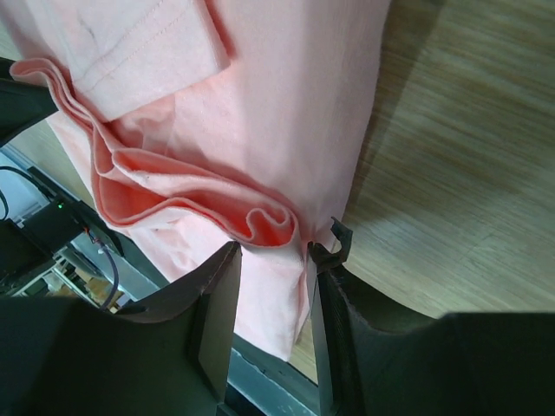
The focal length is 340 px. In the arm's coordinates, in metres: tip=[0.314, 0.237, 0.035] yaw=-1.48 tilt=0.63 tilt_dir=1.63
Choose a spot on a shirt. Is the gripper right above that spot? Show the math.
Shirt: at (286, 104)
Spot straight below the gripper: (272, 248)
Error right in the image ≈ -0.003 m
Error up in the image ≈ 0.065 m
Image right, in the arm's axes = (cos(yaw), sin(yaw)) = (cos(-1.48), sin(-1.48)) = (0.091, -0.996)
Image up, in the arm's axes = (-sin(yaw), cos(yaw)) = (0.996, 0.091)
Move = error right × image right + error up × image up = -0.003 × (0.091, -0.996) + 0.065 × (0.996, 0.091) = (0.064, 0.009) m
New position = tip + move = (0.314, 0.237) + (0.064, 0.009) = (0.378, 0.246) m
Length of the move = √(0.064² + 0.009²) = 0.065 m
Lined up (within 0.02 m)? 0.065 ≥ 0.02, so no
